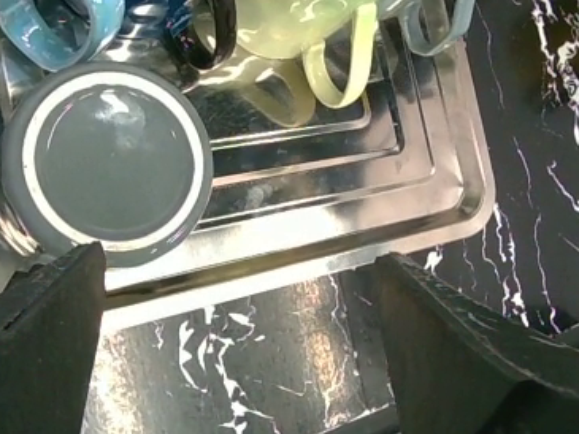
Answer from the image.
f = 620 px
**Question:** Which one is deeper in the image, the spot at 533,339 or the spot at 46,122?
**Answer:** The spot at 46,122.

**Question:** Give the depth of the spot at 379,133 relative to the camera.
**Answer:** Approx. 40.6 cm.

**Question:** Which lies at the greater depth: the spot at 476,10 or the spot at 207,311?
**Answer:** The spot at 476,10.

**Question:** How far away from the viewer does the spot at 417,3 sit?
**Answer:** Approx. 38.6 cm.

**Question:** So how far away from us is the spot at 410,404 in this picture?
**Answer:** Approx. 12.4 cm.

**Question:** Please estimate how far the spot at 207,311 lies from the spot at 410,404.
**Answer:** Approx. 22.7 cm.

